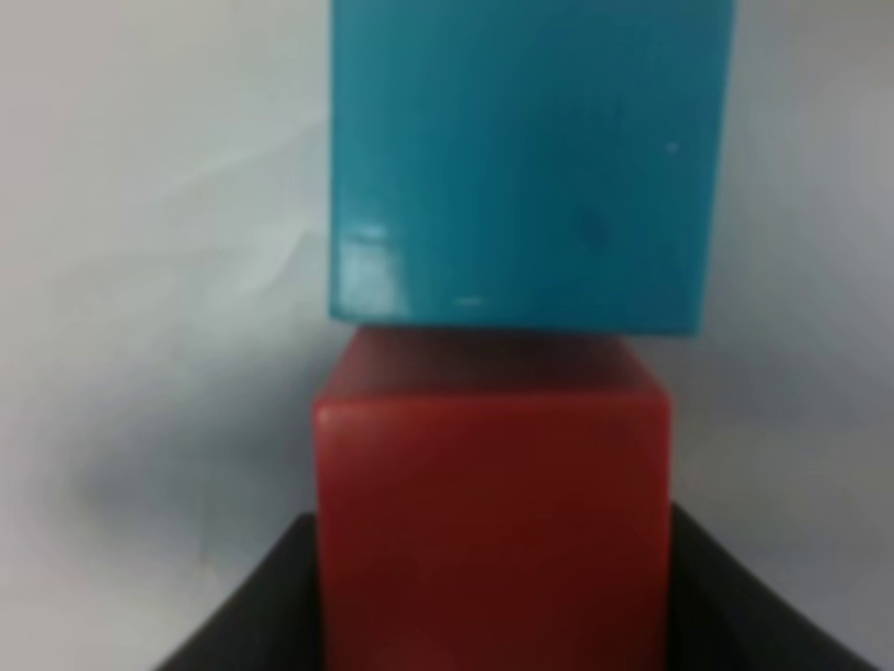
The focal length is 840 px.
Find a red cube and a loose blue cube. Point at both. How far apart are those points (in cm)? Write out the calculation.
Red cube: at (489, 519), depth ≈ 9.3 cm
Loose blue cube: at (531, 160), depth ≈ 8.6 cm
Difference across the image ≈ 3.8 cm
Depth difference = 9.3 − 8.6 = 0.7 cm
Distance = √(difference across the image² + depth difference²) = √(3.8² + 0.7²) = 3.9 cm
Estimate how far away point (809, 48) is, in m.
0.115
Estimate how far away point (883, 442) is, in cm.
12.4
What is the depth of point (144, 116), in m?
0.121
